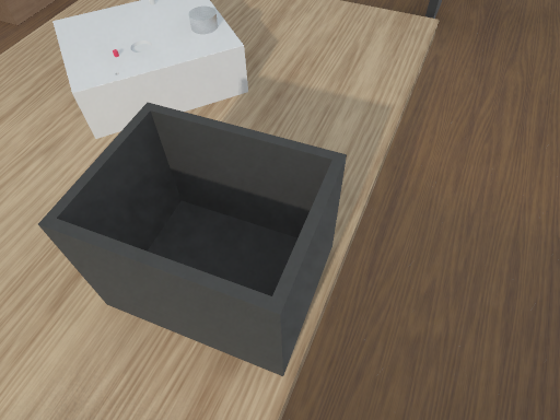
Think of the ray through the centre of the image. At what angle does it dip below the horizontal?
about 53 degrees

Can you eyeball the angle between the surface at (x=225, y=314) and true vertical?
about 0 degrees

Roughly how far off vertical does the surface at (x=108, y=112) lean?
about 0 degrees

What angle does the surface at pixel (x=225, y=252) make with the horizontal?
about 0 degrees

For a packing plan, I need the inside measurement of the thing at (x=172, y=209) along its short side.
about 10.8 cm

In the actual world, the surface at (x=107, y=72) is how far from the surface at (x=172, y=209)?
about 17.3 cm

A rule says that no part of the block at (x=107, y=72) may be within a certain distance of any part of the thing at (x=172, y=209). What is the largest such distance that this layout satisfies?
about 12.5 cm

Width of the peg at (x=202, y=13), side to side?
about 3.2 cm

